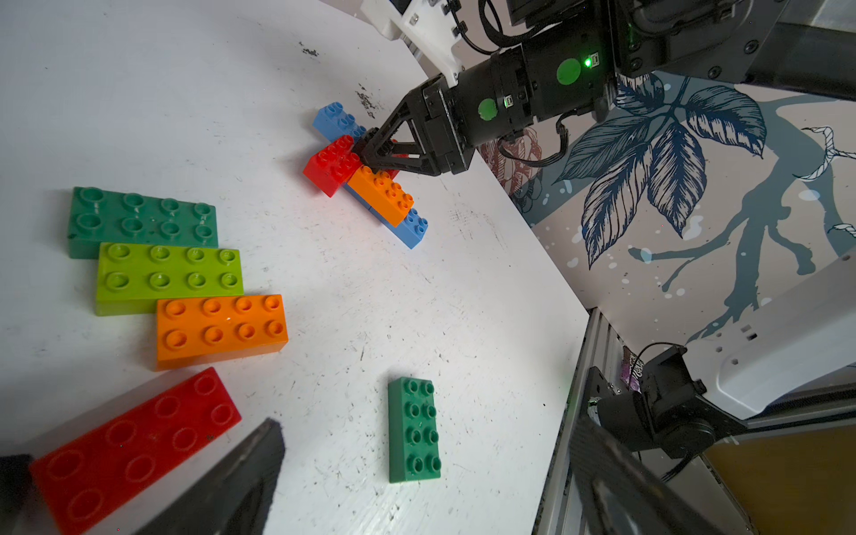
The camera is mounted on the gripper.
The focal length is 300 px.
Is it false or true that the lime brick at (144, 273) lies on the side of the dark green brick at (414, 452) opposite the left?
False.

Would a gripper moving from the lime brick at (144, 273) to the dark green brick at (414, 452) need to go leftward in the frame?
No.

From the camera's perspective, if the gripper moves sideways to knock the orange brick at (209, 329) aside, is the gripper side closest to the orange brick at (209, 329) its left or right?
Left.

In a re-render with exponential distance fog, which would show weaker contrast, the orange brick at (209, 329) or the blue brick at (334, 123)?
The blue brick.

